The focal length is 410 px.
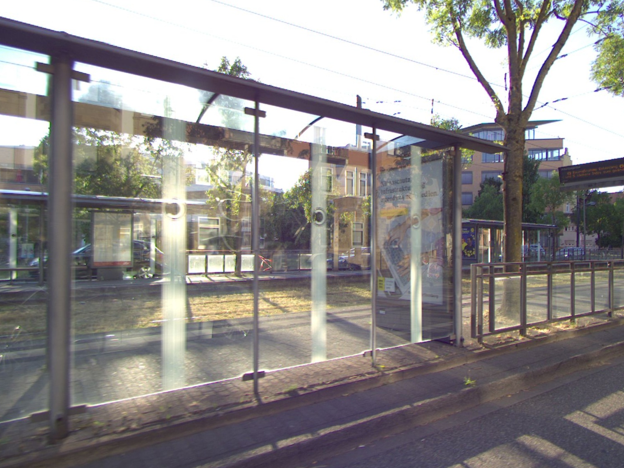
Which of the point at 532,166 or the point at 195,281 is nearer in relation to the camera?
the point at 195,281

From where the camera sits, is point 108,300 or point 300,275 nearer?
point 108,300

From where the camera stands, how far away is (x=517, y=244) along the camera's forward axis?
21.6 feet

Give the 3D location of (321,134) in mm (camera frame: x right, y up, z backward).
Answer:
(89, 883, -3752)

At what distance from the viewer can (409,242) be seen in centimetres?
448

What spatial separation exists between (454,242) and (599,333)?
314cm

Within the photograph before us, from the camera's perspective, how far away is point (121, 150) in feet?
69.3

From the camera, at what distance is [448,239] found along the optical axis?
16.1 feet

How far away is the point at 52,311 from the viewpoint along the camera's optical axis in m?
8.43

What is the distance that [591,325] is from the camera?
637 cm

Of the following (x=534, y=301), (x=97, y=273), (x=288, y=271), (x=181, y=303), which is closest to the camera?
(x=534, y=301)

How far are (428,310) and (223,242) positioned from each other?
36231 mm

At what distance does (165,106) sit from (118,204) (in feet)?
40.3

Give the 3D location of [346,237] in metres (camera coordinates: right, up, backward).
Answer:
(4.20, -0.43, -49.03)

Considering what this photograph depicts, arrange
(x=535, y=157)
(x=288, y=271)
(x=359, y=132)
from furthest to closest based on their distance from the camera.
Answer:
(x=535, y=157)
(x=288, y=271)
(x=359, y=132)

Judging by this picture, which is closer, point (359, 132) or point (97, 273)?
point (359, 132)

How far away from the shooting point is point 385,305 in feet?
18.6

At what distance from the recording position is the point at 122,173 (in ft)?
77.8

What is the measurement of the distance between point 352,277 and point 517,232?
31.1 feet

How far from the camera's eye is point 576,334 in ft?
19.2

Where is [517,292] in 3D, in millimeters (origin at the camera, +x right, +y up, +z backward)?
(2757, -759, -5452)

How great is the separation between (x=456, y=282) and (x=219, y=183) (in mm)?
36625

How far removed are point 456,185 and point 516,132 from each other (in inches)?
98.7
